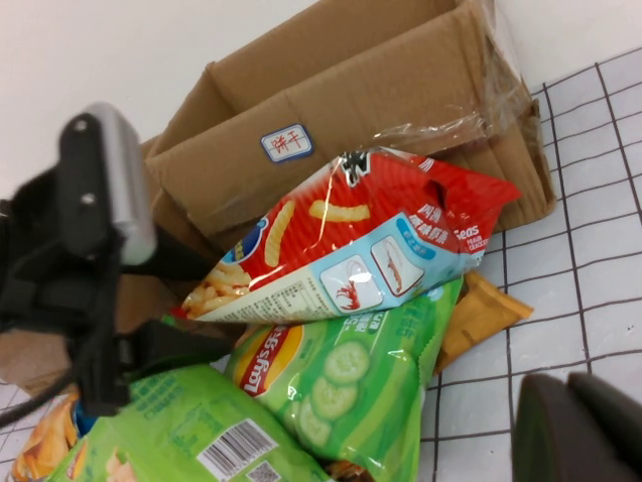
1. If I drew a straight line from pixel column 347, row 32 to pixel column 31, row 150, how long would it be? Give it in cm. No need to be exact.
44 cm
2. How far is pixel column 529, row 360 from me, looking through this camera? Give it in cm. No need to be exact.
40 cm
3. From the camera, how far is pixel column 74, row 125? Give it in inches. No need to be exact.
11 in
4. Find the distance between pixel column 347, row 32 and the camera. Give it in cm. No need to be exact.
58 cm
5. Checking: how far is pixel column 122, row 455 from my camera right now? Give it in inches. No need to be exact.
15 in
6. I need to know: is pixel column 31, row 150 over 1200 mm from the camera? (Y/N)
N
